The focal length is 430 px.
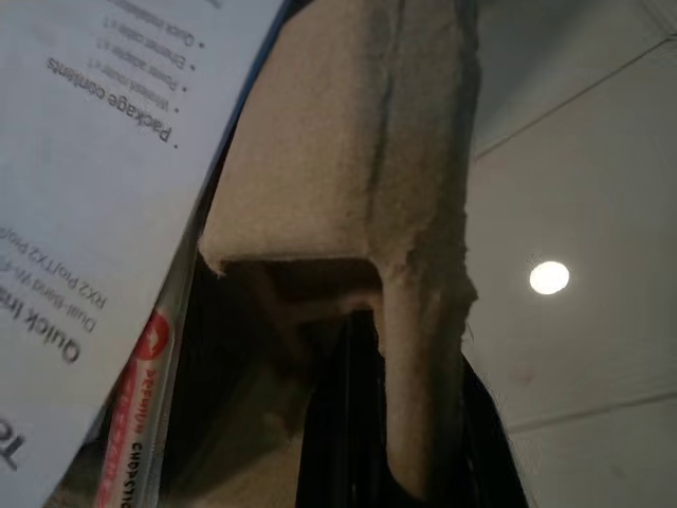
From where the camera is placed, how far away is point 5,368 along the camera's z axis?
89mm

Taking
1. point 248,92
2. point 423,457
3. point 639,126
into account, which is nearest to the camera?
point 423,457

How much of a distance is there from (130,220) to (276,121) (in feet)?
0.13

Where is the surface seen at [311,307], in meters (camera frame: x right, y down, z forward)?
(-0.007, 0.013, 0.104)

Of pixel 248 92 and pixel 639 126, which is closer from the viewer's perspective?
pixel 248 92

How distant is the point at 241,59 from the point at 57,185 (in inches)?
1.93

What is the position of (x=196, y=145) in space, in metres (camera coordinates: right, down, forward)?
(-0.030, -0.022, 0.090)

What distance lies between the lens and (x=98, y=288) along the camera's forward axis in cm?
8.8

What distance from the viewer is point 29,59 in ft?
0.33

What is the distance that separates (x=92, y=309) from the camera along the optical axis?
0.09m

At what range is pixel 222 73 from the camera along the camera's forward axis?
91mm

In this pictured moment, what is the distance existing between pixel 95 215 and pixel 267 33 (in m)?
0.05

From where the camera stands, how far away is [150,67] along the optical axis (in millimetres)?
94

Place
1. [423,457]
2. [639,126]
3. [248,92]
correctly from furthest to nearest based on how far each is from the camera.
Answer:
[639,126] → [248,92] → [423,457]

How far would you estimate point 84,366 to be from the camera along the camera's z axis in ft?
0.28

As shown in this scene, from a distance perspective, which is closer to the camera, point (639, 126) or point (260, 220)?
point (260, 220)

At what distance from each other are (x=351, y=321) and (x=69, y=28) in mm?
92

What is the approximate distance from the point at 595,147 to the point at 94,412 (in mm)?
962

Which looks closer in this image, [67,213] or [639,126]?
[67,213]

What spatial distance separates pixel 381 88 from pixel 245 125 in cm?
2.9

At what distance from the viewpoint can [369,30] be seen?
70 mm

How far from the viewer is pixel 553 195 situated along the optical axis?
2.841ft

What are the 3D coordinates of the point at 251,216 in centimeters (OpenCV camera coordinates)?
(-1.5, -0.6, 7.4)
